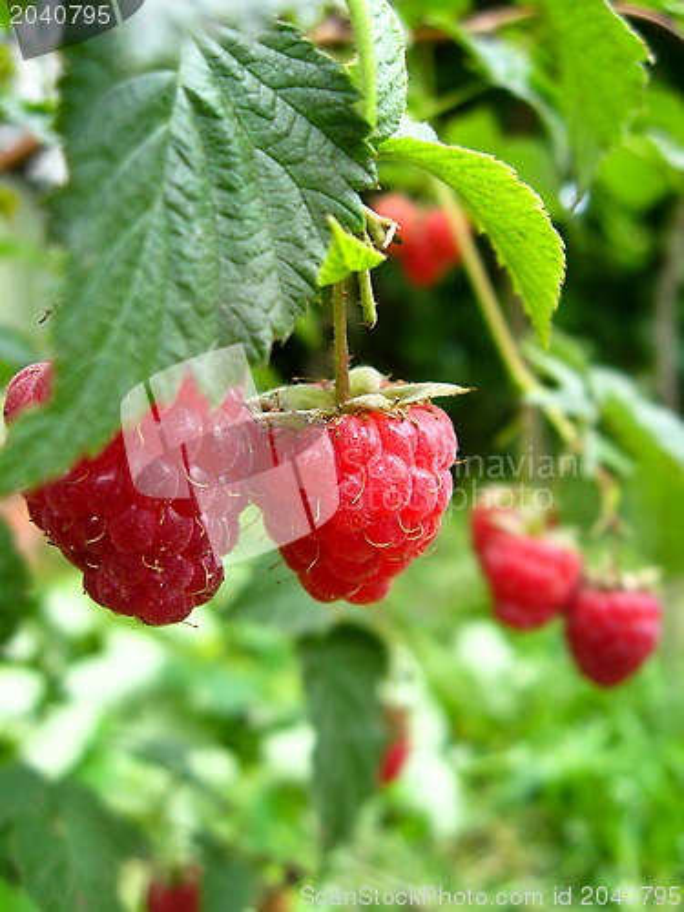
I'm trying to figure out if the green stem at 497,316 or the red raspberry at 374,504 is closer to the camera. Which?

the red raspberry

I'm trying to figure out if pixel 601,661 or the raspberry stem at 340,342 is closer to the camera. Which?

the raspberry stem at 340,342

I'm trying to figure out if pixel 310,557 or pixel 179,338 is closer to the camera. Which?

pixel 179,338

the camera and pixel 28,433 less than 10 cm apart?

no

Estimate how far the red raspberry at 374,504 lies from the green stem at 497,316 in the physical scene. (Unit: cm)

16.8 cm

